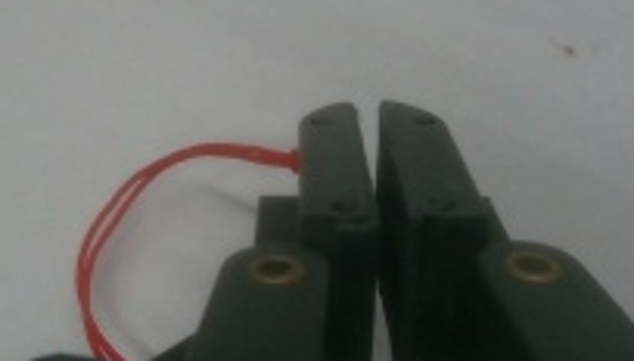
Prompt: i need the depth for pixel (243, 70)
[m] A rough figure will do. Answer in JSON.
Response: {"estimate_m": 0.15}

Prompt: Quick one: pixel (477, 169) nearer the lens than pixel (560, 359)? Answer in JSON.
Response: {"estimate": false}

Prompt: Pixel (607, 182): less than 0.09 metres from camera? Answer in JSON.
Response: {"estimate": false}

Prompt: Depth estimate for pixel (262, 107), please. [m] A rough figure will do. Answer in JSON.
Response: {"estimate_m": 0.14}

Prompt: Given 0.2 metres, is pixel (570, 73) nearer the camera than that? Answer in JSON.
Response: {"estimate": true}

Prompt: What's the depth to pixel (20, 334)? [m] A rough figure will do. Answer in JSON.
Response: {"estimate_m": 0.13}

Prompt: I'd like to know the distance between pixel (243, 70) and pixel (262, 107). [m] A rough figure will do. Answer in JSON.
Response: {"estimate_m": 0.01}

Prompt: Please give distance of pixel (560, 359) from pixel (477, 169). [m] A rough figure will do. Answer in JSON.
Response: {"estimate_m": 0.08}

